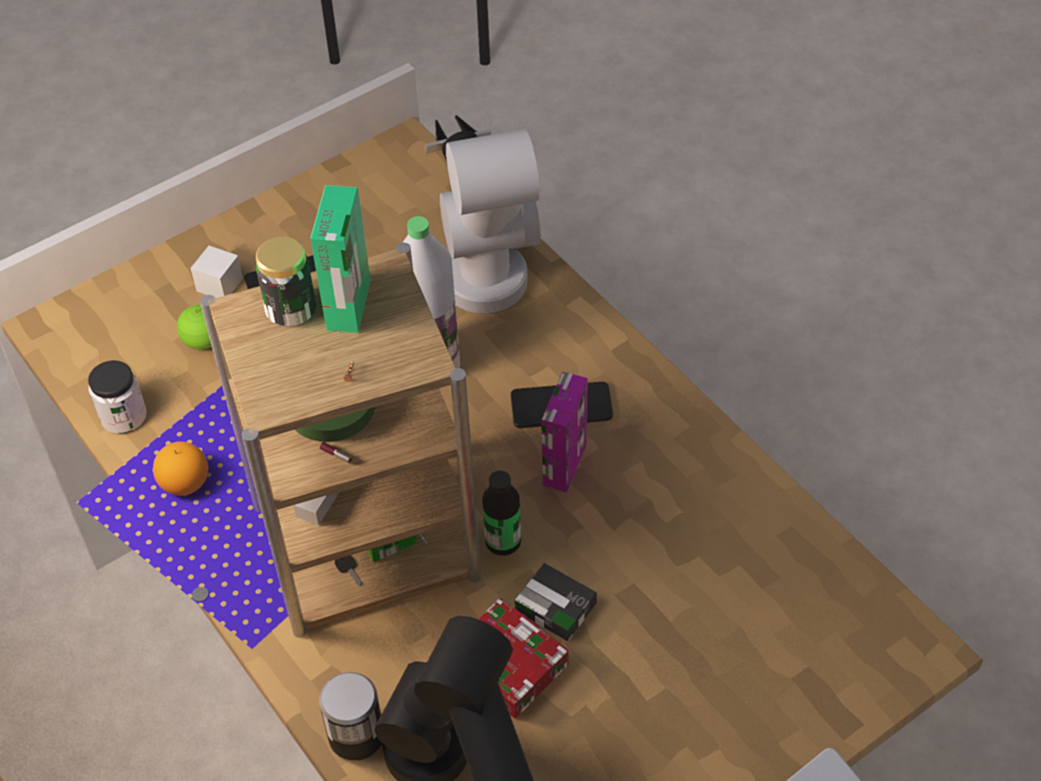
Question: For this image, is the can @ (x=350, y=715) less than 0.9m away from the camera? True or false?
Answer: False

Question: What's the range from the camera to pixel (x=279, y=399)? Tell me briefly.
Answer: 1.92m.

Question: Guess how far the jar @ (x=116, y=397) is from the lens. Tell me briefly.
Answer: The depth is 2.40m.

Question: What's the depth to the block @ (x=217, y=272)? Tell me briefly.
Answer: It's 2.59m away.

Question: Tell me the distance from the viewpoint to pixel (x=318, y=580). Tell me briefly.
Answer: The depth is 2.27m.

